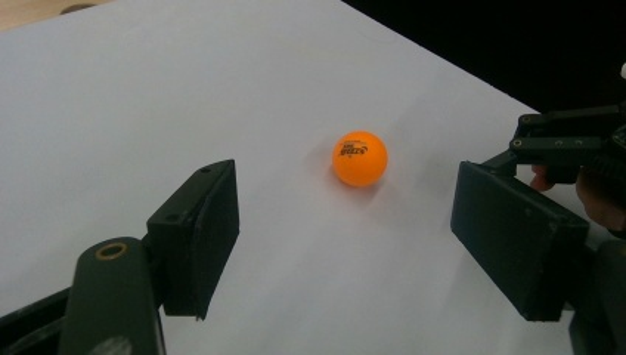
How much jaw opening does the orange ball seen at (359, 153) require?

Best guess: 37 mm.

